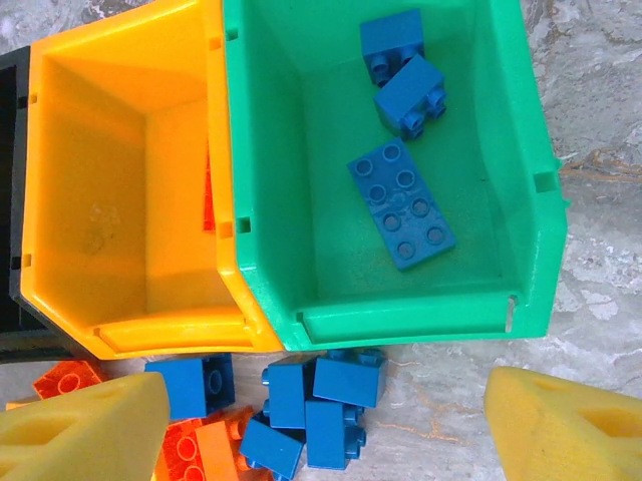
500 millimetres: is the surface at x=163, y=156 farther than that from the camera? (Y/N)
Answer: N
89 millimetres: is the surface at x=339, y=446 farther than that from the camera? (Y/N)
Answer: Y
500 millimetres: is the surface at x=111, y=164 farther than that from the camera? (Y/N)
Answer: N
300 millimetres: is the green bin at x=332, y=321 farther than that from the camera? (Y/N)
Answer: N
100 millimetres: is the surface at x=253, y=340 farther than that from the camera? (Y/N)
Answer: Y
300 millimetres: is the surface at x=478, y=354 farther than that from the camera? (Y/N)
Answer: N
